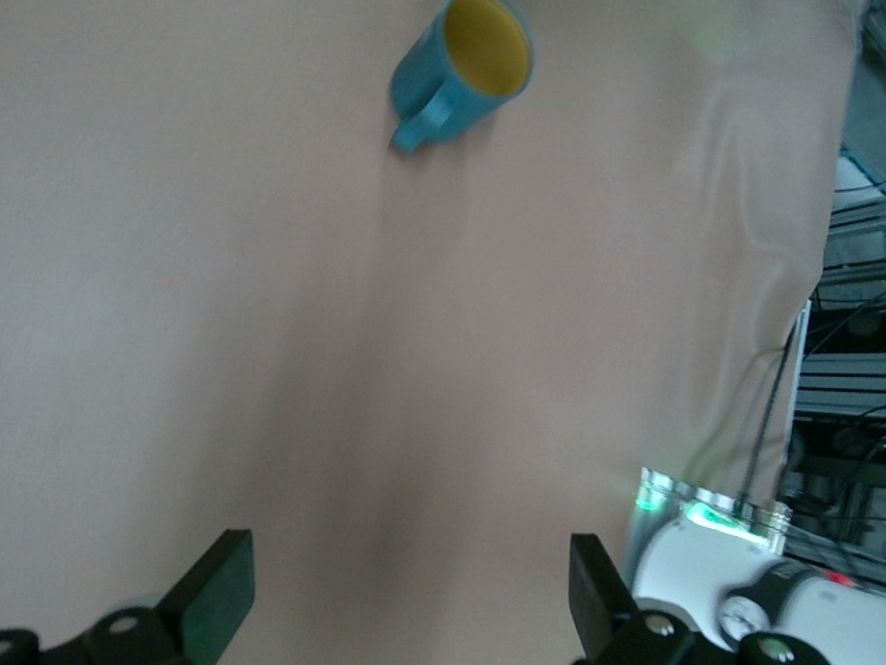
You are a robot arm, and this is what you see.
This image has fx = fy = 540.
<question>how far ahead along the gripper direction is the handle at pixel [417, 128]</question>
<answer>Around 25.3 centimetres to go.</answer>
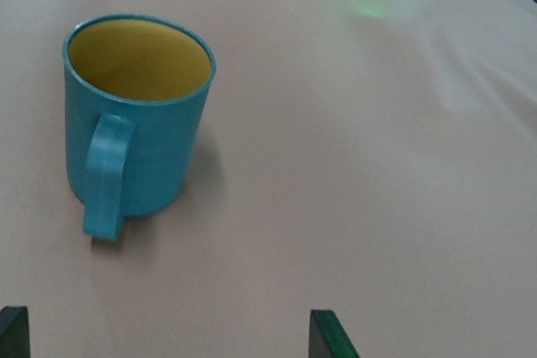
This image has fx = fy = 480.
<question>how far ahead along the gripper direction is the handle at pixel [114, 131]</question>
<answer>Around 6.3 centimetres to go.</answer>
